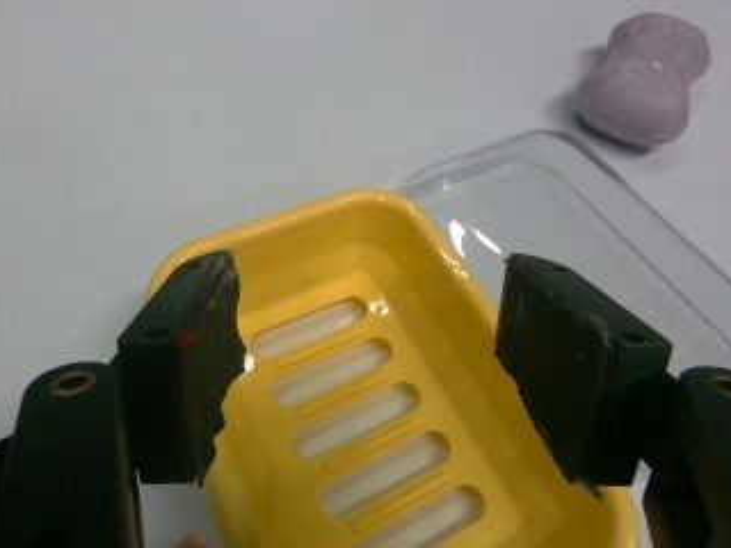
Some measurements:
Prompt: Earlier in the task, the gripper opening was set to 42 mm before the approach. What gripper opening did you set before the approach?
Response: I set the gripper opening to 42 mm.

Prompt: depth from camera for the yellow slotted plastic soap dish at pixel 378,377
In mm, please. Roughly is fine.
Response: 160 millimetres

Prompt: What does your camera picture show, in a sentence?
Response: It shows my dark gripper fingers over a yellow slotted tray, with a clear plastic tray and a purple waisted lump nearby on a pale surface.

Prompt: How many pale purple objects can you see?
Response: I can see one pale purple object.

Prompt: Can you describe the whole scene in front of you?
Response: A yellow plastic tray with slots in its base sits on a pale surface between my two dark gripper fingers. It overlaps or rests beside a clear plastic tray on the right. A pale purple, rounded object with a narrow waist lies beyond the clear tray, towards the top right.

